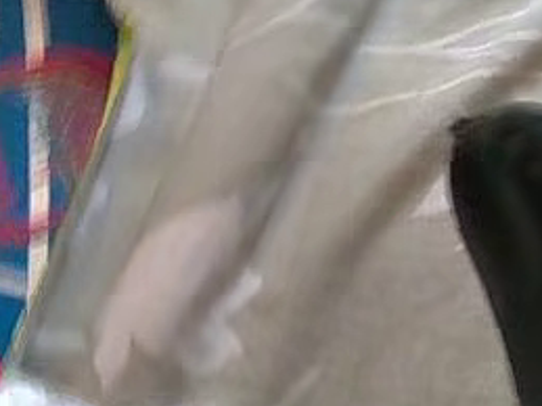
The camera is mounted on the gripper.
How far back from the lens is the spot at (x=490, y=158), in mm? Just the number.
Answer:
92
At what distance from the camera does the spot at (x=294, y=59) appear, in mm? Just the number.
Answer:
210
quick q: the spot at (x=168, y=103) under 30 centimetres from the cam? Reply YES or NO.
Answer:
YES.
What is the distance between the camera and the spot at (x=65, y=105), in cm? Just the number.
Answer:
18.5
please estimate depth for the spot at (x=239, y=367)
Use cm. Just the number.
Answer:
18.1
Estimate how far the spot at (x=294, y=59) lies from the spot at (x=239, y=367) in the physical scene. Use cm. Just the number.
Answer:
7.8
